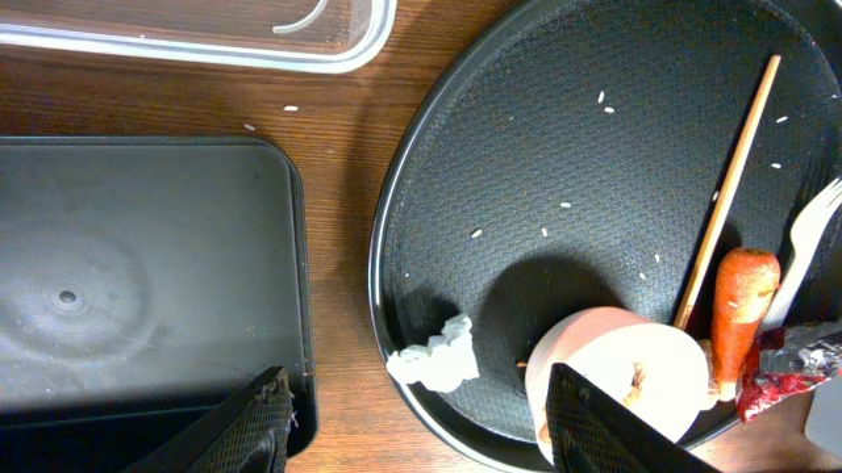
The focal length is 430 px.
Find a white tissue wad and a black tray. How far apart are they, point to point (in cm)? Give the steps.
White tissue wad: pixel (440, 363), depth ~ 25.8 cm
Black tray: pixel (516, 149), depth ~ 24.9 cm
Difference across the image ~ 13.5 cm
Depth difference = 25.8 - 24.9 = 0.9 cm
Distance = sqrt(difference across the image**2 + depth difference**2) = sqrt(13.5**2 + 0.9**2) = 13.5 cm
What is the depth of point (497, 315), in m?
0.286
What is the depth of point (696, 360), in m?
0.272
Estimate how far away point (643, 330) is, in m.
0.256
